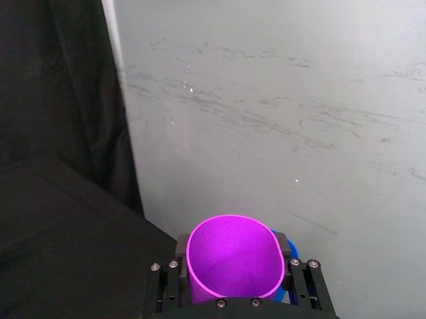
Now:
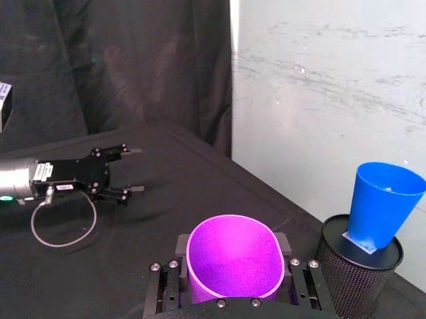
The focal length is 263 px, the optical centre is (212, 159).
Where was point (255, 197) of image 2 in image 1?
[144, 252]
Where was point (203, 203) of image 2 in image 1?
[77, 277]
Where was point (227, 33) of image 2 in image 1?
[107, 48]
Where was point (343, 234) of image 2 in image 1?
out of view
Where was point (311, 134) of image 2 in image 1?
[210, 155]
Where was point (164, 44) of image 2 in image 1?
[21, 65]
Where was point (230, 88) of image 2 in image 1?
[122, 108]
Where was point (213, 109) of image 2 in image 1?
[105, 134]
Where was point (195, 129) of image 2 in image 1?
[85, 159]
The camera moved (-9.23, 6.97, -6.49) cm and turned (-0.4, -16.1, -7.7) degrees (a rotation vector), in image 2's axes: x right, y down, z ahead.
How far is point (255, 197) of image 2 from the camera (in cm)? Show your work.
In image 1: (144, 252)
Lens distortion: small
Without the rotation = (144, 252) rotated by (0.4, 16.1, 7.7) degrees = (208, 242)
Parallax in x = 208 - 255 = -47 px
Pixels from centre = 208 - 212 = -4 px
Depth = (focal length * move right - pixels from centre * move ahead) / parallax = (263 * (-9.23) - (-4) * (-6.49)) / (-47) = (-2427.49 - 25.96) / (-47) = -2453.45 / (-47) = 52.2 cm
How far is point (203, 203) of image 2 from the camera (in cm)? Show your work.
In image 1: (77, 277)
Lens distortion: small
Without the rotation = (77, 277) rotated by (0.4, 16.1, 7.7) degrees = (148, 251)
Parallax in x = 148 - 203 = -55 px
Pixels from centre = 148 - 212 = -64 px
Depth = (focal length * move right - pixels from centre * move ahead) / parallax = (263 * (-9.23) - (-64) * (-6.49)) / (-55) = (-2427.49 - 415.36) / (-55) = -2842.85 / (-55) = 51.7 cm
